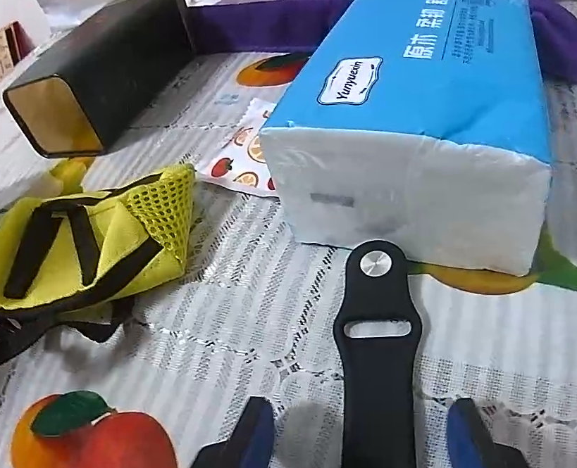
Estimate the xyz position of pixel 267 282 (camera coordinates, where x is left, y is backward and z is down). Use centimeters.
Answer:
(0.8, -15.7, 1.7)

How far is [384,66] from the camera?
13.3cm

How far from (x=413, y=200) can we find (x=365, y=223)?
21 millimetres

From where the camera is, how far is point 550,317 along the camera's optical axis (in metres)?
0.123

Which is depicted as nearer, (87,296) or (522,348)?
(522,348)

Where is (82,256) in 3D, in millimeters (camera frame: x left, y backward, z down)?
(83, -159, 6)

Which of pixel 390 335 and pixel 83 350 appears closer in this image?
pixel 390 335

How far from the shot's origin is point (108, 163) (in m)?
0.242

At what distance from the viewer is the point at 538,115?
0.109 meters

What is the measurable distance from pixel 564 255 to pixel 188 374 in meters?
0.143

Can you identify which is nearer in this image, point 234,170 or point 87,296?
point 87,296

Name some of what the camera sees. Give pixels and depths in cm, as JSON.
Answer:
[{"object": "yellow pouch", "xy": [84, 241], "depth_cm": 16.5}, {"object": "purple towel", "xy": [576, 29], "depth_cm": 19.9}, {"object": "black watch strap", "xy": [380, 382], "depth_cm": 12.2}, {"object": "tissue pack", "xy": [422, 115], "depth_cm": 11.4}]

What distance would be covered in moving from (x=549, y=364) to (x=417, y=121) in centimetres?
8.5

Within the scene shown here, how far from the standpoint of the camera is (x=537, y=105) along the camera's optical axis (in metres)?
0.112

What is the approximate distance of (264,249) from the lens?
0.552ft

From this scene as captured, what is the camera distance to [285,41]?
275mm

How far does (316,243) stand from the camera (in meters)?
0.163

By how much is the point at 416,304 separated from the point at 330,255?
0.037 metres
